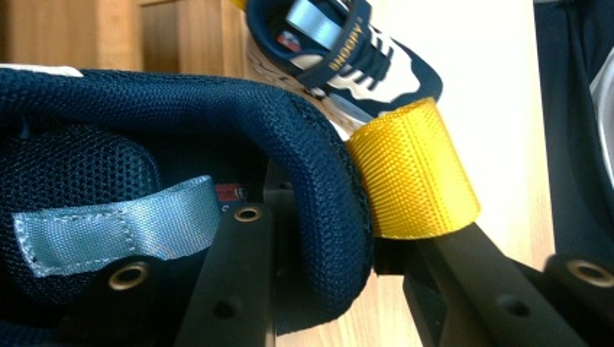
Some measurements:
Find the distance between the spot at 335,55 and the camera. 26.2 cm
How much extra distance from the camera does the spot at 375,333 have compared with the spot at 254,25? 6.4 cm
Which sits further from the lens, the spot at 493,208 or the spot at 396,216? the spot at 493,208
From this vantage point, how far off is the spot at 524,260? 31.7 cm
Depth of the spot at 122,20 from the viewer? 17.6 cm
